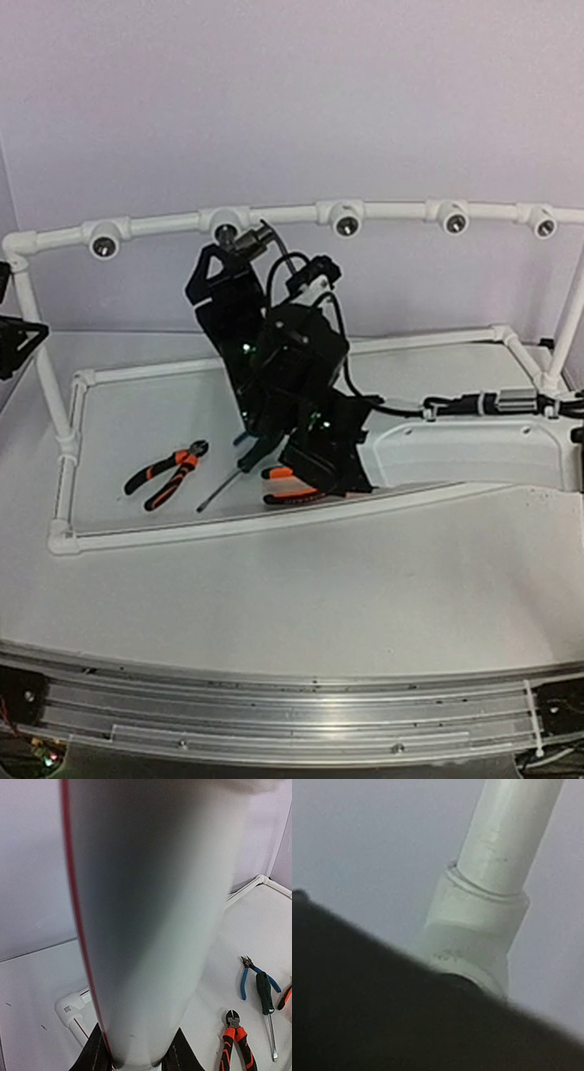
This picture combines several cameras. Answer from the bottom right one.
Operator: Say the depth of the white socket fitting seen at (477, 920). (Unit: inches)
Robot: 6.1 inches
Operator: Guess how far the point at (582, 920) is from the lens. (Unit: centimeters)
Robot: 50.9 centimeters
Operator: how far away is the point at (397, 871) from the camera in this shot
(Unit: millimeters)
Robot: 545 millimeters
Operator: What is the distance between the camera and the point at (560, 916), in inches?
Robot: 20.2 inches
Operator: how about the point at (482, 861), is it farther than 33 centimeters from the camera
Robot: No
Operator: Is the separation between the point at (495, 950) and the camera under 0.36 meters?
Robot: Yes
